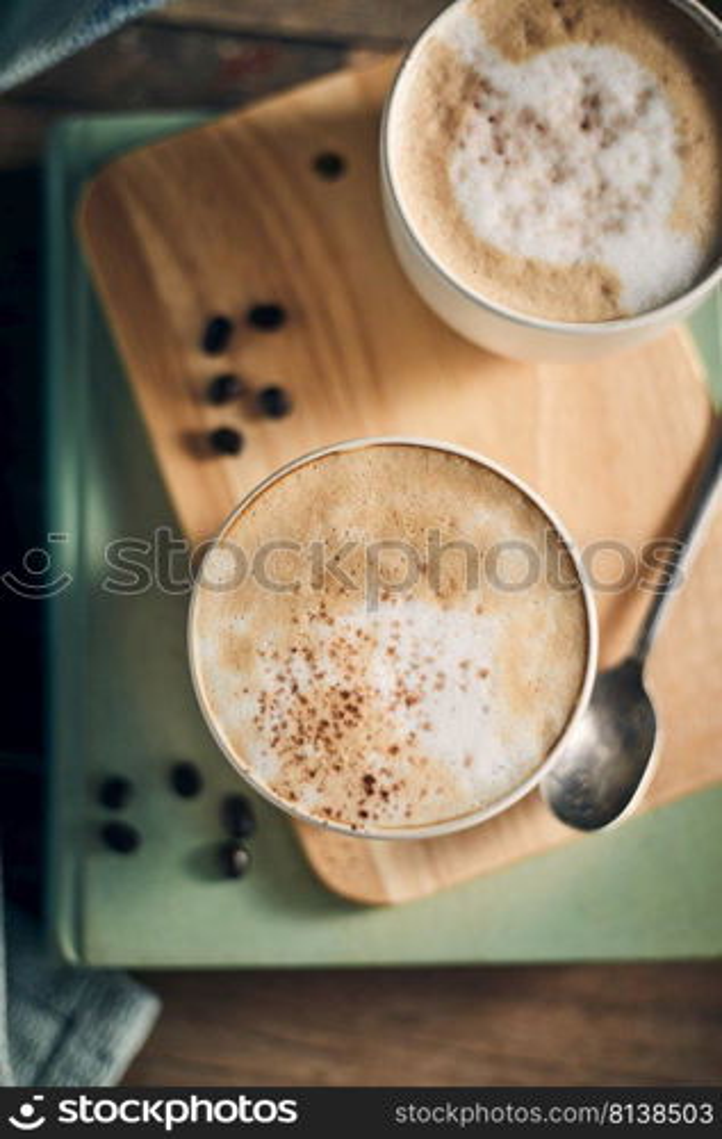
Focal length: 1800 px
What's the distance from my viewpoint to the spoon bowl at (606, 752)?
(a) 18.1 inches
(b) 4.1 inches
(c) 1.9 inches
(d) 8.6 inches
a

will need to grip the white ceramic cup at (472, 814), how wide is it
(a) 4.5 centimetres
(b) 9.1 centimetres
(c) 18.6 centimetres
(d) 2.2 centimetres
b

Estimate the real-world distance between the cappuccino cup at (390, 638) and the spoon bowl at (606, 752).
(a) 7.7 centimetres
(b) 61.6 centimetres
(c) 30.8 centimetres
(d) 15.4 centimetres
a

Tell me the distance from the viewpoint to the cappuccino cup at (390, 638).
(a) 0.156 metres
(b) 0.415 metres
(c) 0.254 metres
b

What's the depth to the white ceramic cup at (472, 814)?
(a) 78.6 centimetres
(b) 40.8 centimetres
b

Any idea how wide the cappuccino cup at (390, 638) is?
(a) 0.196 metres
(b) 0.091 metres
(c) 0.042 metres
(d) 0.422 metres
b

